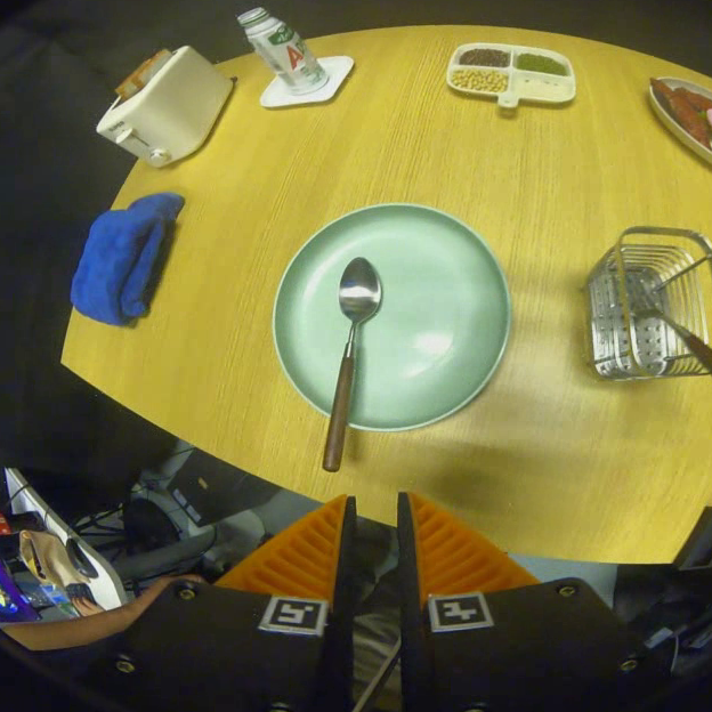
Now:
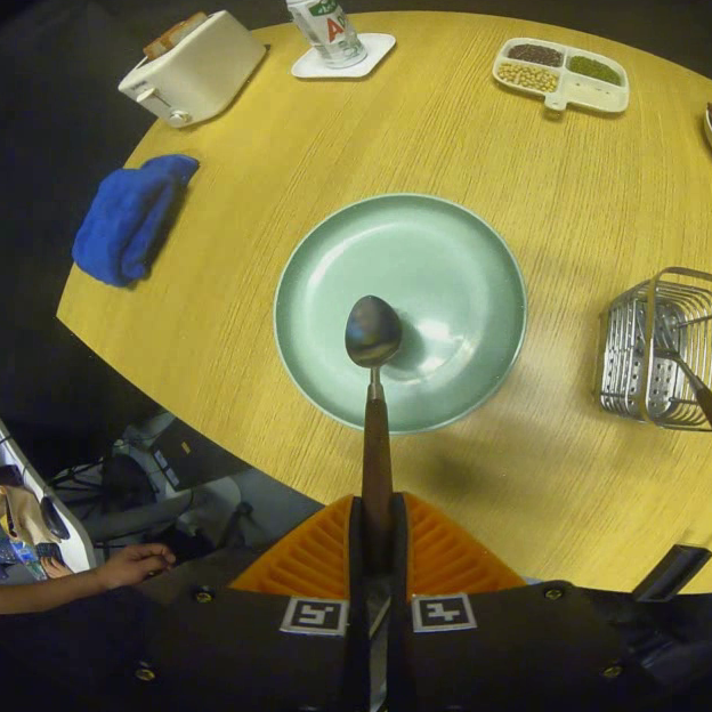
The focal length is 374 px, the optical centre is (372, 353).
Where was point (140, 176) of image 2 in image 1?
[129, 216]
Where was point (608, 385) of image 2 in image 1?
[601, 353]
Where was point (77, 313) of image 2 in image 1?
[81, 356]
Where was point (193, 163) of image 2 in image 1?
[179, 200]
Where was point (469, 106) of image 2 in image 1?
[428, 117]
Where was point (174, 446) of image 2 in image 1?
[191, 483]
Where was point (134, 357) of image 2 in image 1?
[143, 390]
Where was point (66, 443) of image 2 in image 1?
[85, 490]
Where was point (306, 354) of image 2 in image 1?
[309, 367]
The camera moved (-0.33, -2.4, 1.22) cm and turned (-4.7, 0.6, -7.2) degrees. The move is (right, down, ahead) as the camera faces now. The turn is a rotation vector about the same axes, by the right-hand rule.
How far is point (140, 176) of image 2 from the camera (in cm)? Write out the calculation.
In image 1: (129, 216)
Lens distortion: too large to triangulate
Depth by eye: about 35.5 cm
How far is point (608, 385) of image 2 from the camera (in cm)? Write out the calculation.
In image 1: (601, 353)
Lens distortion: too large to triangulate
Depth by eye: about 22.8 cm
